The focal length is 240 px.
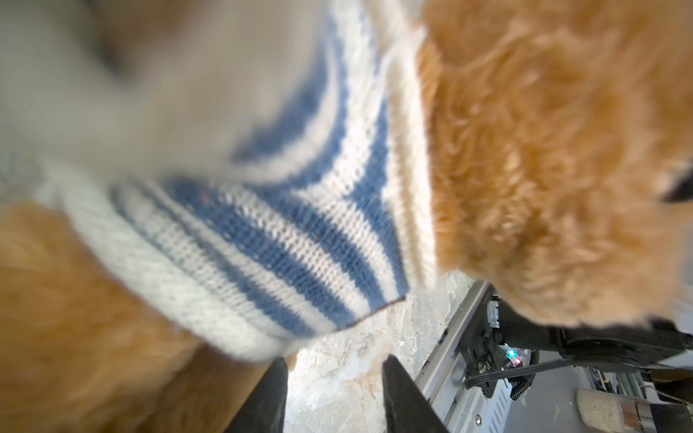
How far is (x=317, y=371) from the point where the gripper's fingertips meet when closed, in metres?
0.095

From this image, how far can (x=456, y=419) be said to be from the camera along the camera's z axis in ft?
0.823

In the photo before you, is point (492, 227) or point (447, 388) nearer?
point (492, 227)

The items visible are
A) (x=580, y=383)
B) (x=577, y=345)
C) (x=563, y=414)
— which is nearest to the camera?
(x=577, y=345)

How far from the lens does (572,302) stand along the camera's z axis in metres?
0.060

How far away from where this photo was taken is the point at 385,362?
0.290 ft

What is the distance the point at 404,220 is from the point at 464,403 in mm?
297

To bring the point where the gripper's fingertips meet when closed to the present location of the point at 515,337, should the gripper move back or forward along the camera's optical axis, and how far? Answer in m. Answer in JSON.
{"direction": "forward", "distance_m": 0.210}

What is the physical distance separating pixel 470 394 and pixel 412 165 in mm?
318

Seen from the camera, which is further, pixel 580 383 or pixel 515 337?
pixel 580 383

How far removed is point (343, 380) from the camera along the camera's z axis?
0.187 m

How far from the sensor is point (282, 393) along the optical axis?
0.082 meters

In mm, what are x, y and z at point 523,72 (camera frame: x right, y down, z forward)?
(41, -32, 52)

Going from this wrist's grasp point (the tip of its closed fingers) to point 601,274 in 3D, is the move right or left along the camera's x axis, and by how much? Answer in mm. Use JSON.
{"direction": "right", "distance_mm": 61}

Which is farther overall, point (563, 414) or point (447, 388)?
point (563, 414)

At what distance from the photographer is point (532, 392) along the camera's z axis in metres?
0.366

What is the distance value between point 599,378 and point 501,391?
49.3cm

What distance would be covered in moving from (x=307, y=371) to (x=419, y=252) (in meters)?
0.142

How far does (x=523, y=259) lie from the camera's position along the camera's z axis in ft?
0.202

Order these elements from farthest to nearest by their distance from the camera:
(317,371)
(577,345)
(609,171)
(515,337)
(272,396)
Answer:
(515,337) → (577,345) → (317,371) → (272,396) → (609,171)

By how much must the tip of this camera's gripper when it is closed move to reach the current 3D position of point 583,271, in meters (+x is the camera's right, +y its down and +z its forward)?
(0.059, -0.042, -0.038)

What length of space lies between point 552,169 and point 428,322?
247 mm

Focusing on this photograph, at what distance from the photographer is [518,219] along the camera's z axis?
0.192 ft

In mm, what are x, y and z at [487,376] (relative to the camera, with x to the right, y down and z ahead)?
(176, 156, 275)

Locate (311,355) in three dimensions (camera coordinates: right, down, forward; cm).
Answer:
(-1.6, 8.6, 17.7)

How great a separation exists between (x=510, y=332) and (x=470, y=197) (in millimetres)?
339

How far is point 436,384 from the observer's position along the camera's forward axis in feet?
0.814
